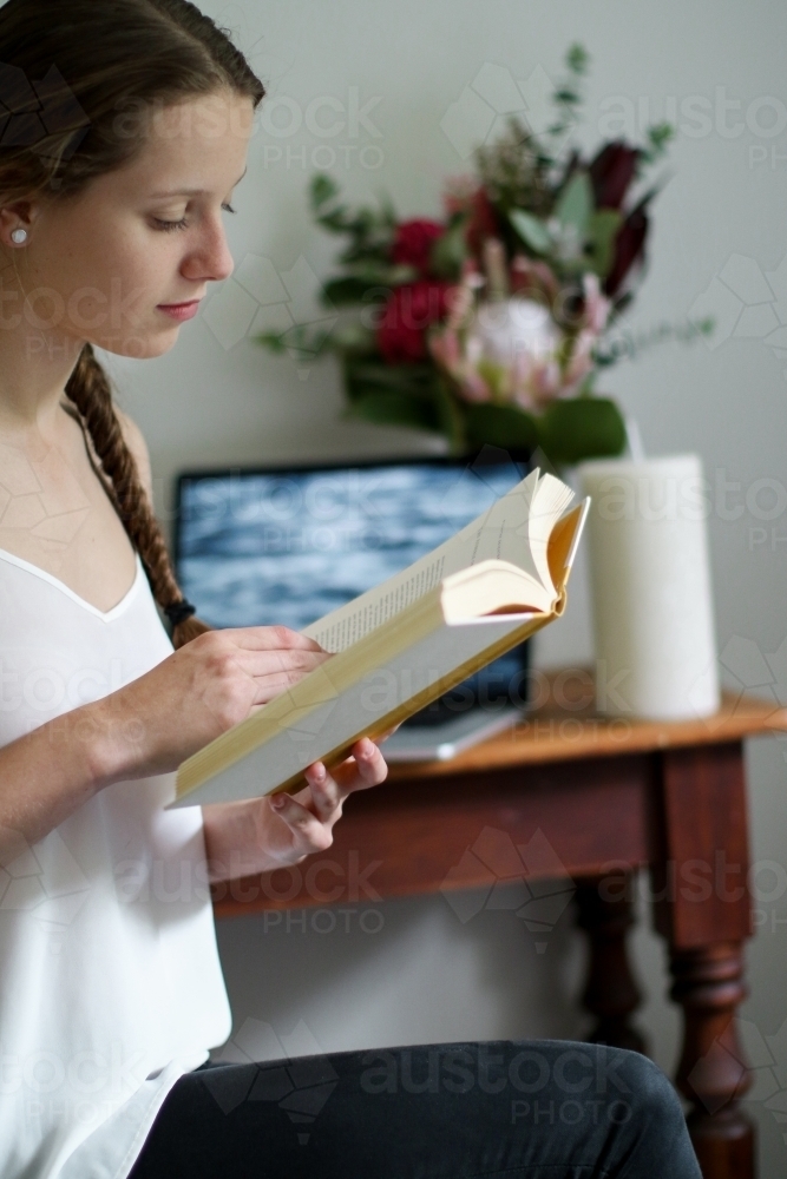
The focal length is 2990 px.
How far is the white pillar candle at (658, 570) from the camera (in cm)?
246.6
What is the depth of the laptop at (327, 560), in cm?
256.4
